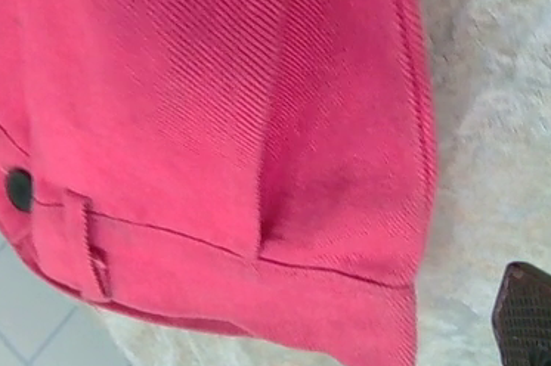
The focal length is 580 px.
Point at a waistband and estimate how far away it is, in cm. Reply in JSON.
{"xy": [183, 256], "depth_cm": 20.0}
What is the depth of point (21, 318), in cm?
39.9
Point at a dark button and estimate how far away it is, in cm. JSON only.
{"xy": [16, 189], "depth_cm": 25.9}
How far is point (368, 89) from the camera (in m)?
0.14
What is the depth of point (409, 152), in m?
0.14
